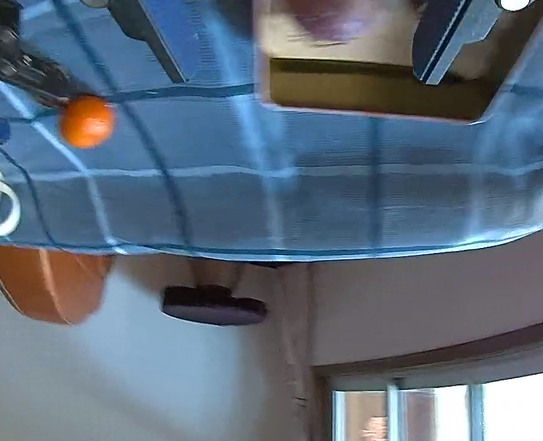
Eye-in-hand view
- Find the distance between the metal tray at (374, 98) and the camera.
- About 23.3 centimetres
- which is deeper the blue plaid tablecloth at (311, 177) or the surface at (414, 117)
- The blue plaid tablecloth at (311, 177)
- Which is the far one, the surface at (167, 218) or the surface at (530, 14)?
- The surface at (167, 218)
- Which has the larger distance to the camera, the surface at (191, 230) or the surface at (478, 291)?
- The surface at (478, 291)
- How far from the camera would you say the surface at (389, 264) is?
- About 179.2 centimetres
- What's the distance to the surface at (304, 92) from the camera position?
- About 23.3 centimetres
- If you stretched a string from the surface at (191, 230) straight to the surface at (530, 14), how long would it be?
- About 37.4 centimetres
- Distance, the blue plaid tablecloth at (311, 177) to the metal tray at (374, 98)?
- About 14.0 centimetres
